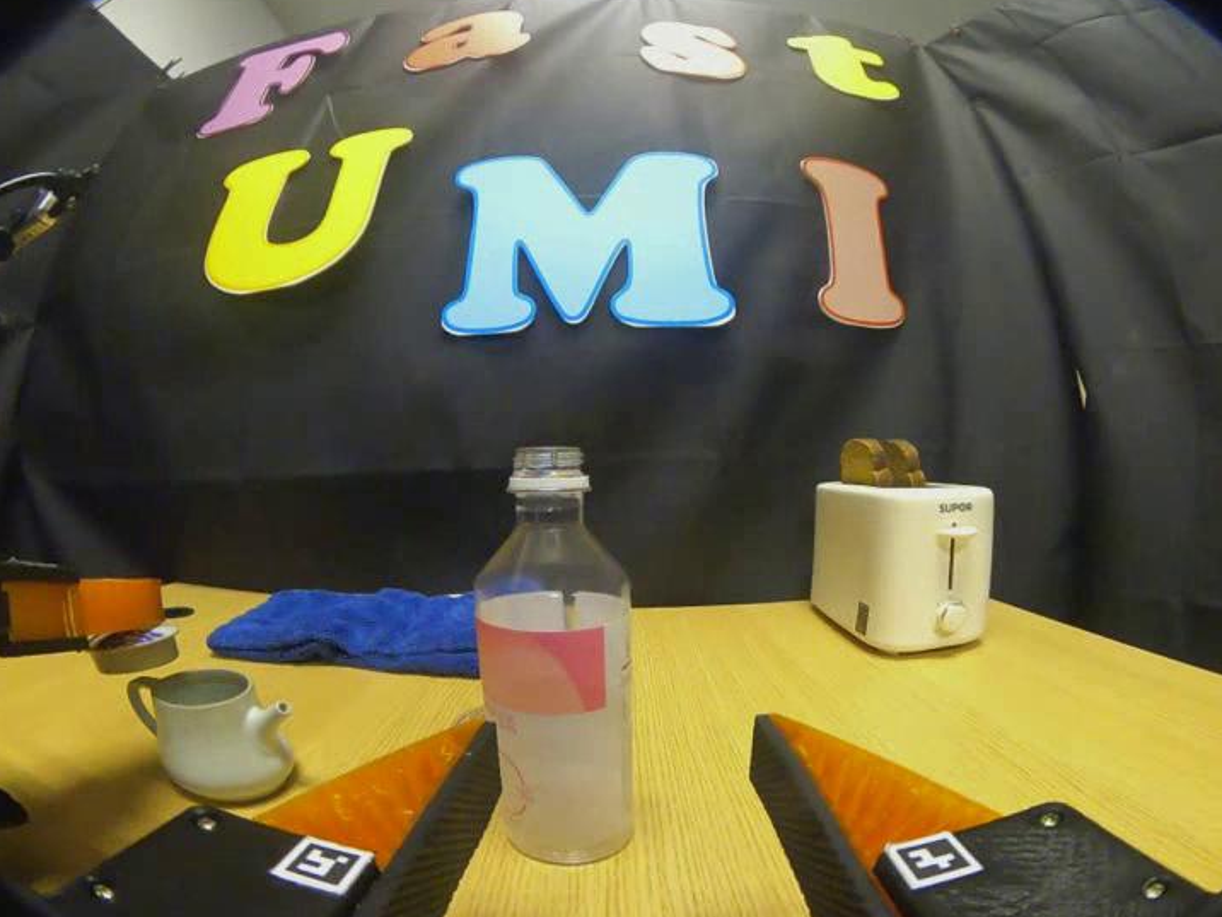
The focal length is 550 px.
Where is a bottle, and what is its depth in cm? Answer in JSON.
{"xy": [548, 584], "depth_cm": 17.7}
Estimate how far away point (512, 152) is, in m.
0.630
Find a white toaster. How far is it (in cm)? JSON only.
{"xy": [898, 537], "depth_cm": 40.4}
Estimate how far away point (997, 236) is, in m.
0.608
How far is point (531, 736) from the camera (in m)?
0.169
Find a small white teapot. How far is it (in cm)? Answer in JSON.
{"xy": [222, 747], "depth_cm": 17.6}
